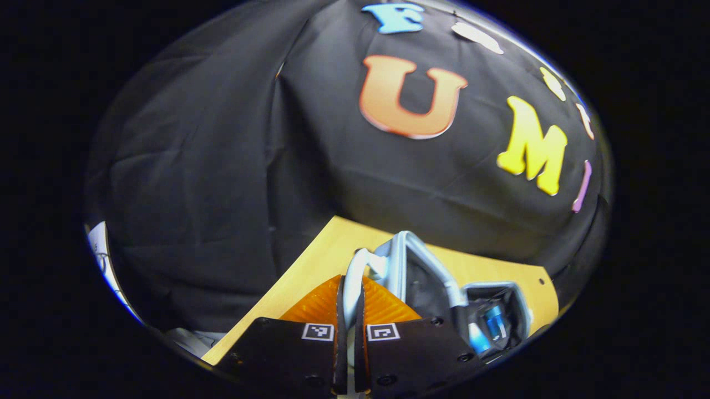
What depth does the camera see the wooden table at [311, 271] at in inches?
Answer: 13.0in
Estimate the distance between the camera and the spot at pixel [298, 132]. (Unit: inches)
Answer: 18.7in
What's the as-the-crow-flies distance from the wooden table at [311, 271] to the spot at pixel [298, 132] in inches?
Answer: 17.0in
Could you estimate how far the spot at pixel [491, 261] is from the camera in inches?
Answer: 18.3in
